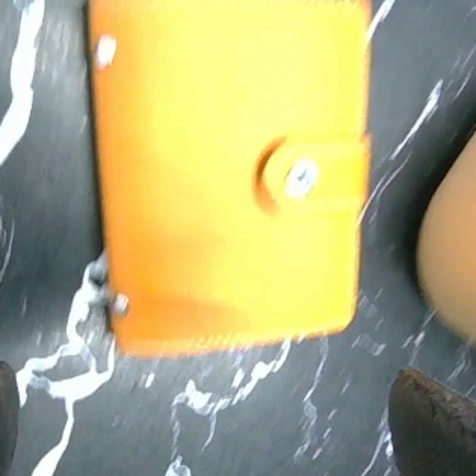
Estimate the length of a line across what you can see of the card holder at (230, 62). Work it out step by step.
Physical size ≈ 8.2 cm
Edges: (98, 169), (367, 169)
Size in the image = 367 − 98 = 269 px
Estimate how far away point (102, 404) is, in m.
0.22
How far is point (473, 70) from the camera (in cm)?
22.7
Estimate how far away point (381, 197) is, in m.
0.23
